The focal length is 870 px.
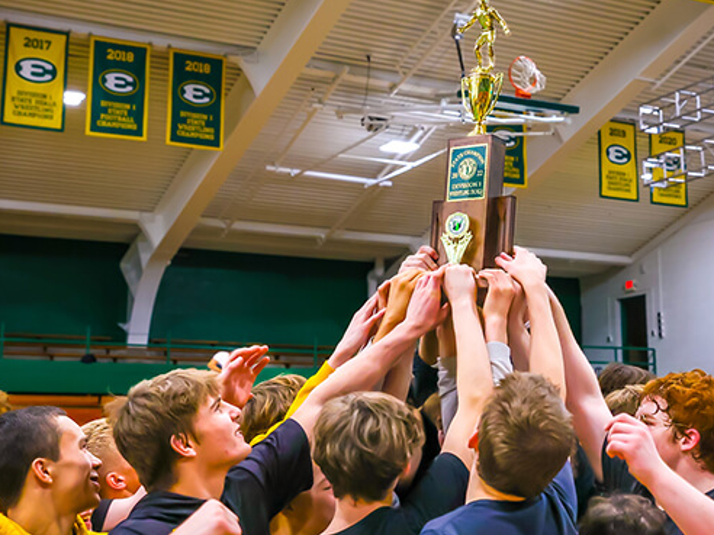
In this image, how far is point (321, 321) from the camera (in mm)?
18919

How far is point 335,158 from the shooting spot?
14.8 metres

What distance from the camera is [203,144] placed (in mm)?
11213

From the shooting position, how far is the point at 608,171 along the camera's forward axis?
44.9ft

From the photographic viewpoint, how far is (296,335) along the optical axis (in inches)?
731

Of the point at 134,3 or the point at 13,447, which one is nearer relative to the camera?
the point at 13,447

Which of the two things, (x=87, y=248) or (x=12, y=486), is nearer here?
(x=12, y=486)

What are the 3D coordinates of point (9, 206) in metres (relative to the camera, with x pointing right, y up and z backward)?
(-5.82, 1.02, -14.61)

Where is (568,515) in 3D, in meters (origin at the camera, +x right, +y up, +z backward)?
(0.51, -0.60, -2.11)

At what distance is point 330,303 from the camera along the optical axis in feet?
62.6

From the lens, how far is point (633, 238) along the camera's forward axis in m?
18.9

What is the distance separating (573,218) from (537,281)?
620 inches

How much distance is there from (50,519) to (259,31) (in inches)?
383

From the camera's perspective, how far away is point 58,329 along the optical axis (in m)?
16.8

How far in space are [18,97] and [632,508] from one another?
9.53m

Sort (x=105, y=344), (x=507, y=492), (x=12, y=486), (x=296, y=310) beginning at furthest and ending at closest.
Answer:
(x=296, y=310), (x=105, y=344), (x=12, y=486), (x=507, y=492)

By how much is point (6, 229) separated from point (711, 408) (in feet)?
52.5

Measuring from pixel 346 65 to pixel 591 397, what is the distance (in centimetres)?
1013

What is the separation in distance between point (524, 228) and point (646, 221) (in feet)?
9.39

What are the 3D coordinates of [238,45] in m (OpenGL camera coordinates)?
(-1.57, 2.94, -11.56)

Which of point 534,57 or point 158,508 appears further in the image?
point 534,57

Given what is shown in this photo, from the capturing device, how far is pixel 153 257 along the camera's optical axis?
16.0 meters

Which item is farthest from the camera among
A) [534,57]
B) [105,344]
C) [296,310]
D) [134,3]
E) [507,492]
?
[296,310]
